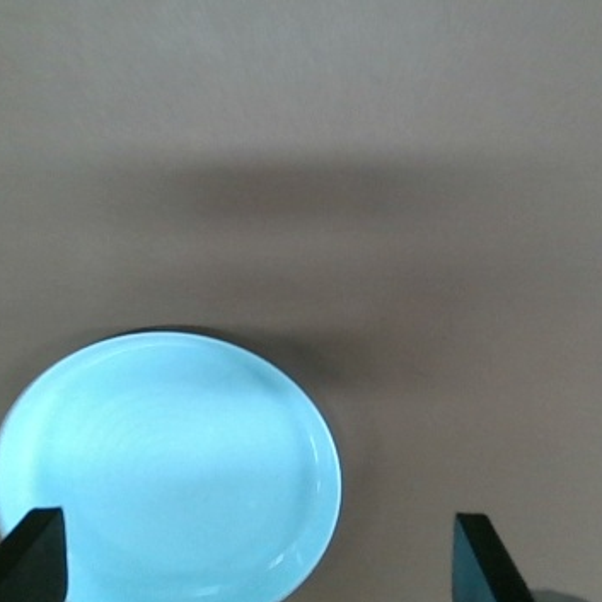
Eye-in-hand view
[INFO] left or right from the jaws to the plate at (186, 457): left
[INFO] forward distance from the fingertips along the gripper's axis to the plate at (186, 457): 19.9 cm
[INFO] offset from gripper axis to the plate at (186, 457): left 5.6 cm / down 5.8 cm
